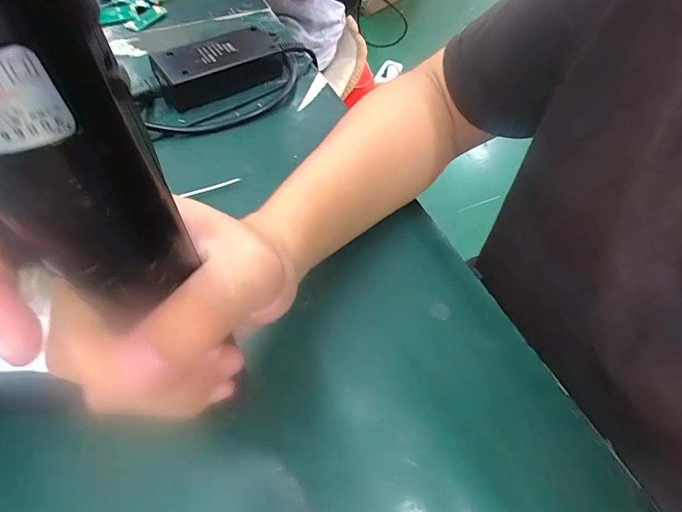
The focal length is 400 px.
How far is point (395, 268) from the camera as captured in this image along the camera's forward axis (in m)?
0.311

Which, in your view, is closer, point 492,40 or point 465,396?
point 465,396

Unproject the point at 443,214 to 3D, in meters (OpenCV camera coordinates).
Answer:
(0.139, -0.056, 0.548)

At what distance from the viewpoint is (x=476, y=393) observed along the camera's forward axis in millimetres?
265

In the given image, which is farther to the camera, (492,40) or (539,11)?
(492,40)

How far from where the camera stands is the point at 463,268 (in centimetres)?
32.1

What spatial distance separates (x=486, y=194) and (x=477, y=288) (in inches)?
10.31

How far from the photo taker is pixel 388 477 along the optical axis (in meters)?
0.240

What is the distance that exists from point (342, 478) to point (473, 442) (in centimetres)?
8.3

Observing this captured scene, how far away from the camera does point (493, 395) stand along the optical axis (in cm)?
26.4

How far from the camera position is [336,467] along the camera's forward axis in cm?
24.2

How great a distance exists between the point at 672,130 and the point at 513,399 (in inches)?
7.03

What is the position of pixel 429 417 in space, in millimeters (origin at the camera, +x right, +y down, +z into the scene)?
(56, 103, 257)

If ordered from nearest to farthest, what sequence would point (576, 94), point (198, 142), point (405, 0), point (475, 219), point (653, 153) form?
1. point (653, 153)
2. point (576, 94)
3. point (198, 142)
4. point (475, 219)
5. point (405, 0)

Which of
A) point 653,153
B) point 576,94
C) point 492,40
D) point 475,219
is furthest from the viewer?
point 475,219

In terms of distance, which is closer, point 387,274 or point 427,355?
point 427,355

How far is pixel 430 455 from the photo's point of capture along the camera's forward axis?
9.67 inches

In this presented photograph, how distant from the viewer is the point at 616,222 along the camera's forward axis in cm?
25.0

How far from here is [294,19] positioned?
2.297ft

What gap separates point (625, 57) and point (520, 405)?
21.4 centimetres

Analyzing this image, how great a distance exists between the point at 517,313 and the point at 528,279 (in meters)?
0.035

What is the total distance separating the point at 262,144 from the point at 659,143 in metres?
0.311

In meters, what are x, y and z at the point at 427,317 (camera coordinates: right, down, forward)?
(0.063, 0.045, 0.293)
